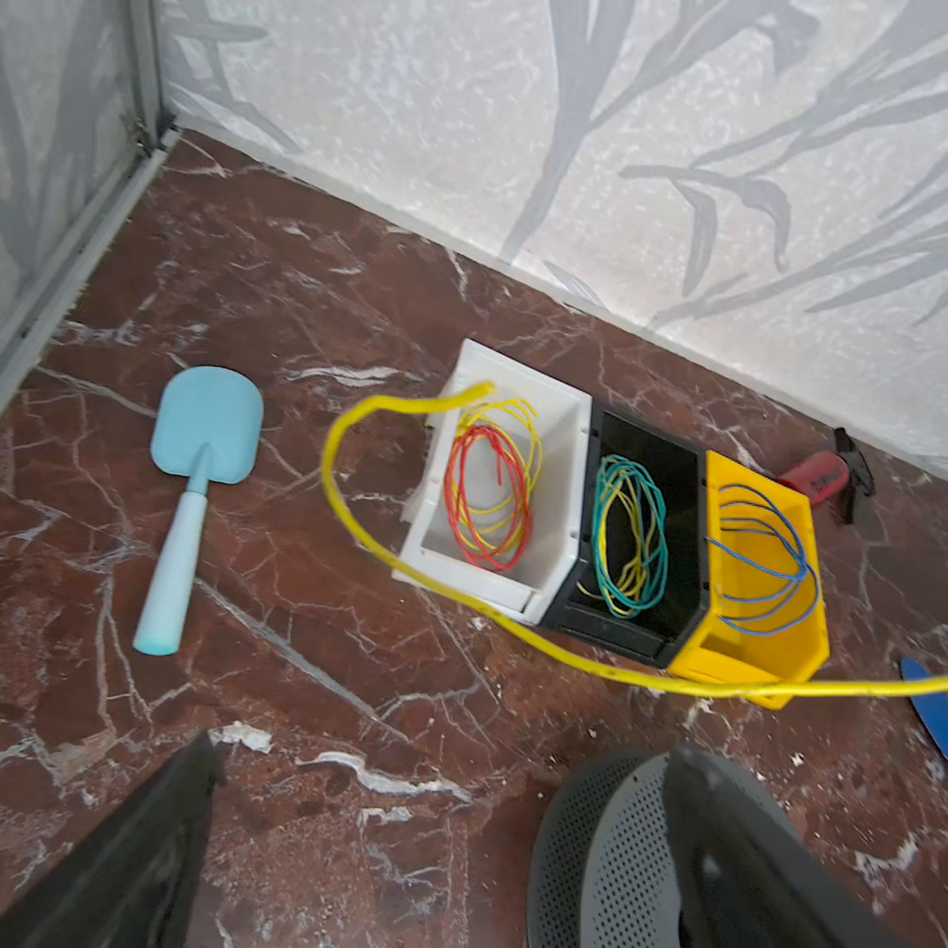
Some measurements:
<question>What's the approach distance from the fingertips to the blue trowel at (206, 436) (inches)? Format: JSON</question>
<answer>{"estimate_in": 11.9}</answer>
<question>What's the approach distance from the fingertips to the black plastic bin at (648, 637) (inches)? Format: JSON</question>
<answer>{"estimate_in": 10.4}</answer>
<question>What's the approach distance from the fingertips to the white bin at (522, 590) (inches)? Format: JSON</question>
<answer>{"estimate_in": 10.3}</answer>
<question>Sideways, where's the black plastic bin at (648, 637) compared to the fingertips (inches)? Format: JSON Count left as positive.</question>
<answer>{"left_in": -6.8}</answer>
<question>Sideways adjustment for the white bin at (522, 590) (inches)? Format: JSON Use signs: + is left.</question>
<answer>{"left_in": -2.7}</answer>
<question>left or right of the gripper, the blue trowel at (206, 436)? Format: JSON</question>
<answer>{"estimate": "left"}</answer>
